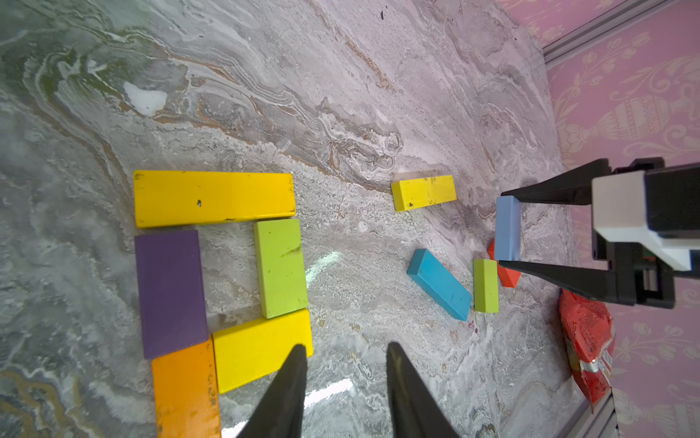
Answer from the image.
How far is the orange located at (186, 390) from the fingertips, broken down into sideways, up-down and forward-back? Reply in plain English. Answer: Approximately 87 millimetres to the left, 51 millimetres down and 16 millimetres forward.
